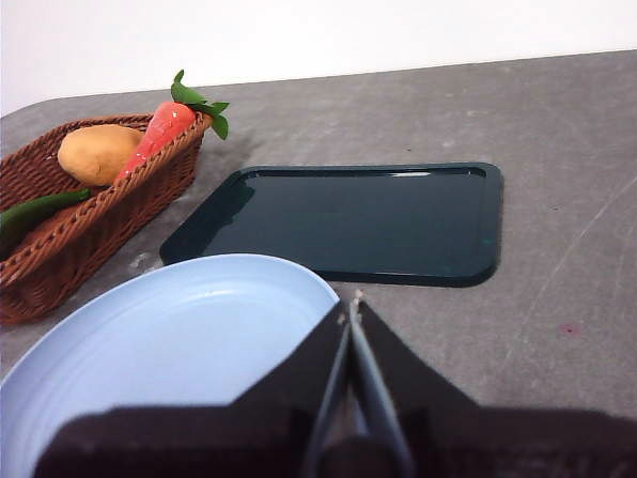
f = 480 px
With x increasing rightward, is the step dx from the image centre to the pepper at [37, 211] positive?
no
If the pepper at [37, 211] were moved across to the opposite side of the gripper, which way would it go in the image, right or left?
right
